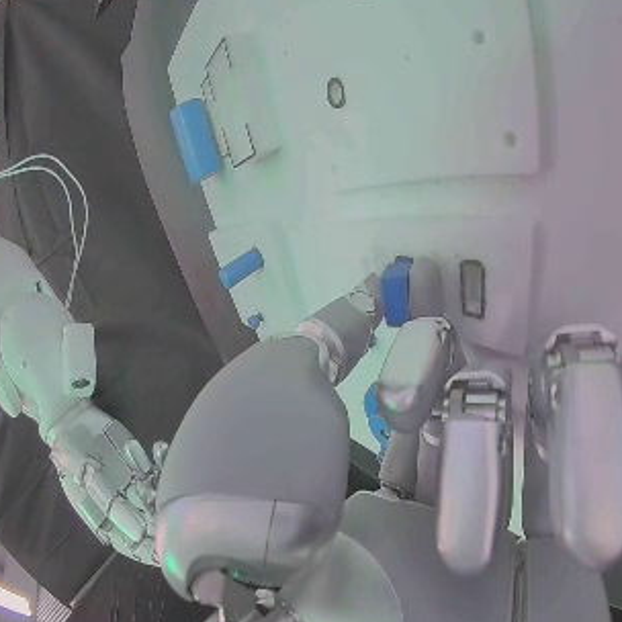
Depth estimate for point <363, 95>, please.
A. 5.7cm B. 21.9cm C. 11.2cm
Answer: C
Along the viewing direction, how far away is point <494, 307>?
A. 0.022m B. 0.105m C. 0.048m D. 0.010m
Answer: B
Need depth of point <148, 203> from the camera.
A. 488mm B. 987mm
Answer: B
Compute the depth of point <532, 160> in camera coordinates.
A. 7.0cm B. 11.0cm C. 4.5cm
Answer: A
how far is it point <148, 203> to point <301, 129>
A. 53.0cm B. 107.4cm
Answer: B
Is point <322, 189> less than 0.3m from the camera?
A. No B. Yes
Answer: B
